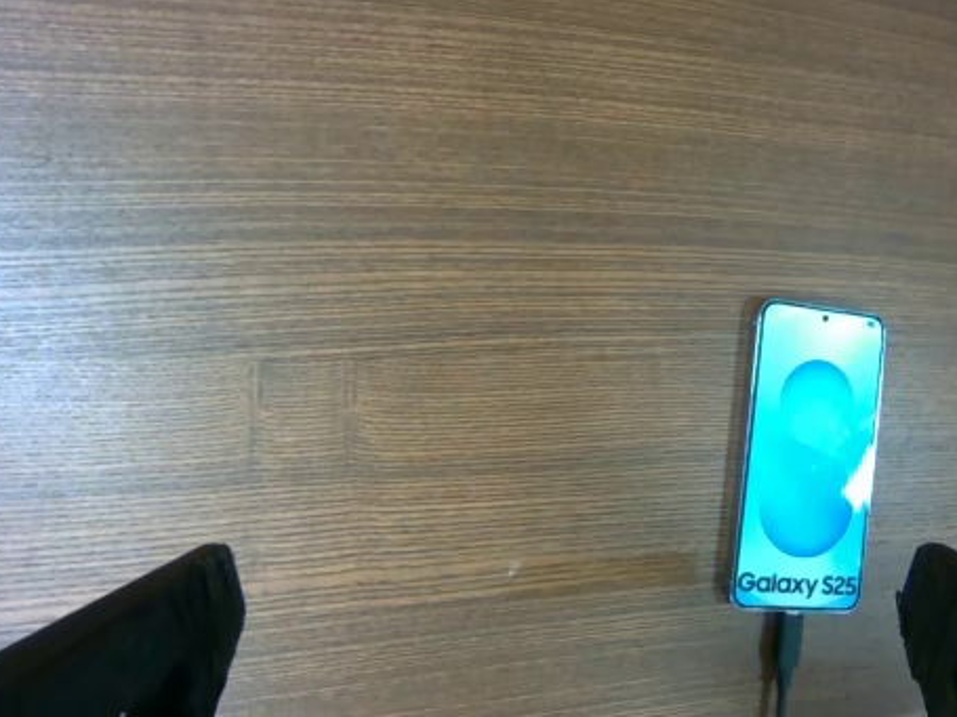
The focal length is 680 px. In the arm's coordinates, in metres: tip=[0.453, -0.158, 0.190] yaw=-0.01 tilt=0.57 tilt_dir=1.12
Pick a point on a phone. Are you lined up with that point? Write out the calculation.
Phone: pixel (812, 429)
Where the gripper would land: (449, 443)
Gap right in the image ≈ 0.172 m
Gap up in the image ≈ 0.004 m
Image right, in the arm's axes = (cos(yaw), sin(yaw)) = (cos(-0.01), sin(-0.01)) = (1.000, -0.010)
Image up, in the arm's axes = (-sin(yaw), cos(yaw)) = (0.010, 1.000)
Move = gap right * image right + gap up * image up = 0.172 * (1.000, -0.010) + 0.004 * (0.010, 1.000) = (0.172, 0.002) m
Goal = tip + move = (0.453, -0.158) + (0.172, 0.002) = (0.625, -0.156) m
Length of the move = sqrt(0.172^2 + 0.002^2) = 0.172 m
Lined up (within 0.02 m)? 0.172 >= 0.02, so no
